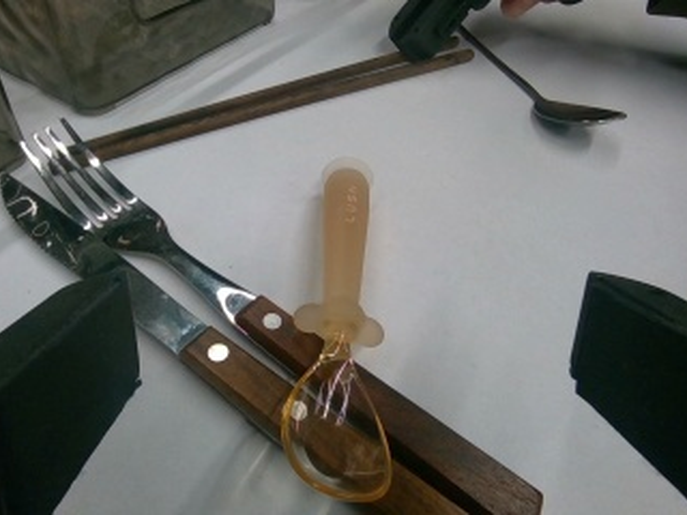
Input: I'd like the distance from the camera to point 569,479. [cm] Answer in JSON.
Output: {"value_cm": 13.8}
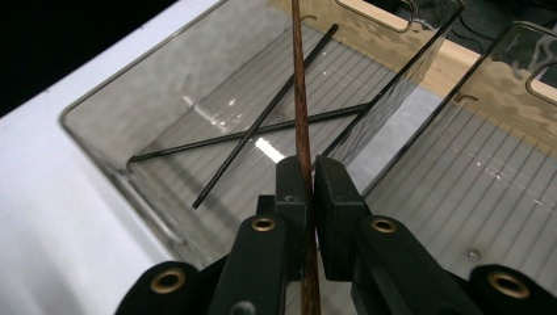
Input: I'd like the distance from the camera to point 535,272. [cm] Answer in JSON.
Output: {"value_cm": 18.9}
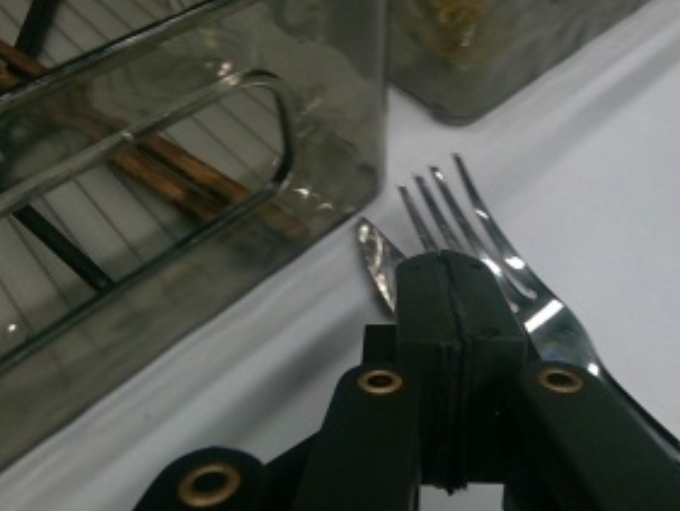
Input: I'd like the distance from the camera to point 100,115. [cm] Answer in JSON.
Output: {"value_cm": 8.3}
